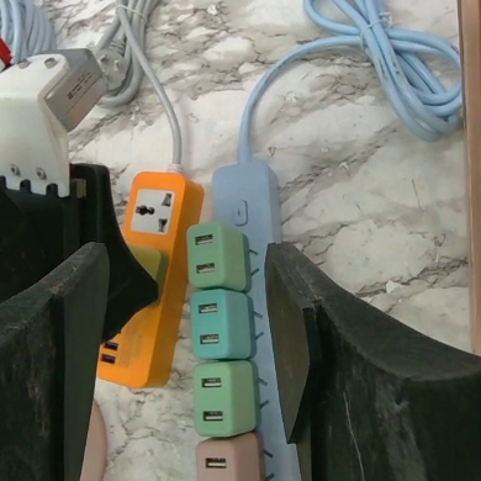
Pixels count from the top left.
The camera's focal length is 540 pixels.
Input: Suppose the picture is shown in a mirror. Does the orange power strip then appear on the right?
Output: yes
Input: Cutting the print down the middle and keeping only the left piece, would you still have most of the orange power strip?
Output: yes
